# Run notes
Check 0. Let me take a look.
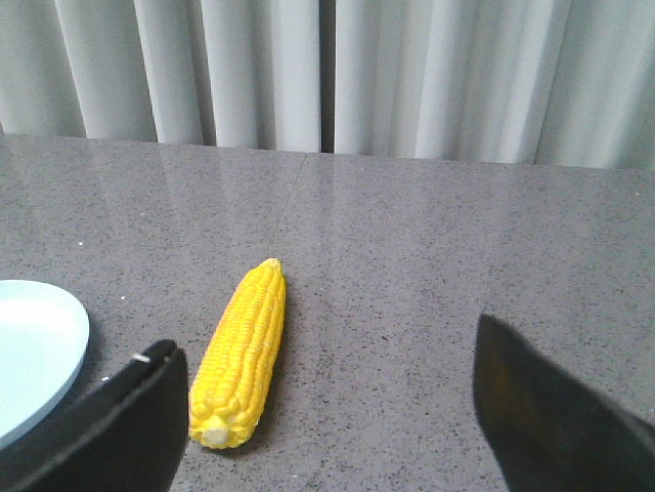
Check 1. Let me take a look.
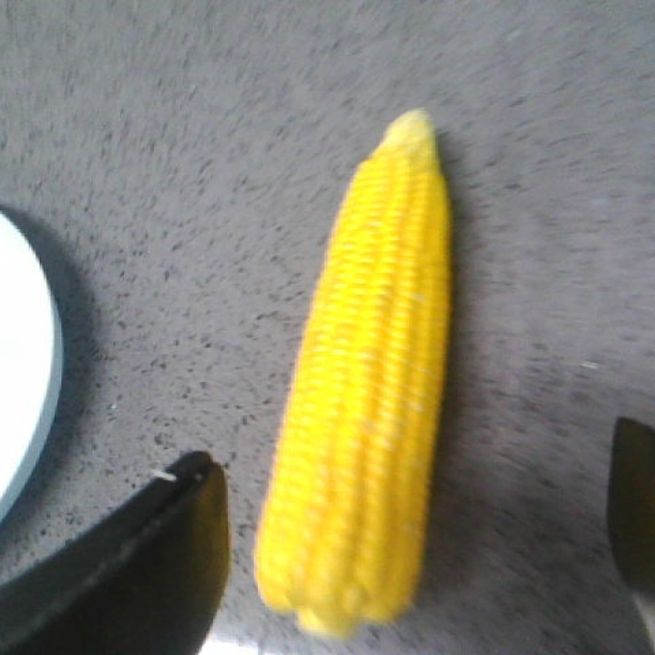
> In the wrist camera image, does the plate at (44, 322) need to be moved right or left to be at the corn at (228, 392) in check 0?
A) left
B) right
B
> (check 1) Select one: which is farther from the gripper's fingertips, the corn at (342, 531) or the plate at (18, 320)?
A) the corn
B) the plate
B
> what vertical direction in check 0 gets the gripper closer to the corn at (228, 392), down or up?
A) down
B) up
A
